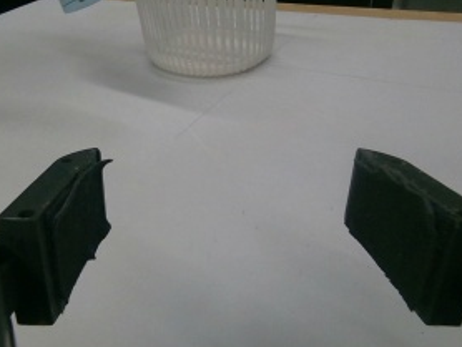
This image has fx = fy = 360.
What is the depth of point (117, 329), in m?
0.149
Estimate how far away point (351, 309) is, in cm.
14.4
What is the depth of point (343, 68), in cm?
30.8
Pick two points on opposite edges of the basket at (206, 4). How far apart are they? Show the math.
Physical size ≈ 11.9 cm
Edges: (140, 19), (275, 19)
Apparent size = 275 − 140 = 135 px
